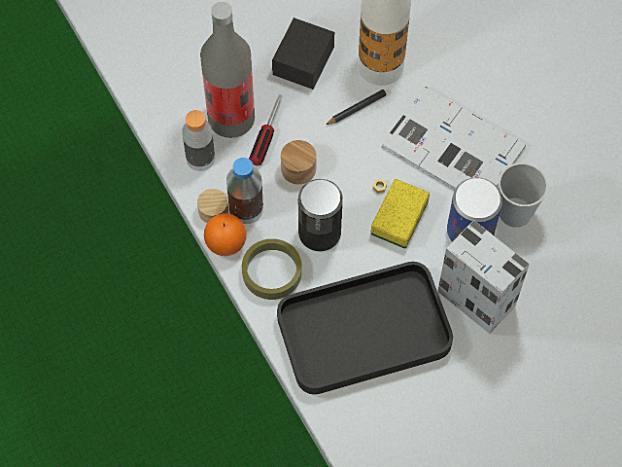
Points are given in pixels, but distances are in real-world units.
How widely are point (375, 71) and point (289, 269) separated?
35.9 cm

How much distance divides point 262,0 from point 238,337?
2.728 ft

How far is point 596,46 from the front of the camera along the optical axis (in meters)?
2.436

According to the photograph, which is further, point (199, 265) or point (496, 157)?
point (199, 265)

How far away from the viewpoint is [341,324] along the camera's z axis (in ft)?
7.271

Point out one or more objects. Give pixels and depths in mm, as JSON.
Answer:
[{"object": "cup", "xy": [521, 193], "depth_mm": 2295}, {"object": "cylinder", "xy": [298, 161], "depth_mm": 2291}]

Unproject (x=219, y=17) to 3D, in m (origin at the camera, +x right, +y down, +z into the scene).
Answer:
(-0.131, -0.306, 2.099)

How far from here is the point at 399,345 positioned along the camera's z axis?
220.2 centimetres

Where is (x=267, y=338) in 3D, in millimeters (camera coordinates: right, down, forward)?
(-65, 156, 2210)

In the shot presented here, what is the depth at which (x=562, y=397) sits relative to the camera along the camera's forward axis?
2170 millimetres

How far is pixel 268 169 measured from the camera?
7.657 feet

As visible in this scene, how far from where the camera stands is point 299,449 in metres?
2.937

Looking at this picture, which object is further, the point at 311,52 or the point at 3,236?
the point at 3,236

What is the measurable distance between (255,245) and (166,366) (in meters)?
0.831

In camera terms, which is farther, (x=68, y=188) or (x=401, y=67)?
(x=68, y=188)

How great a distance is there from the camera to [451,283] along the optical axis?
2.181 metres

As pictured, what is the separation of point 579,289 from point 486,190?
0.709ft

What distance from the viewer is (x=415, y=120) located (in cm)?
236.2
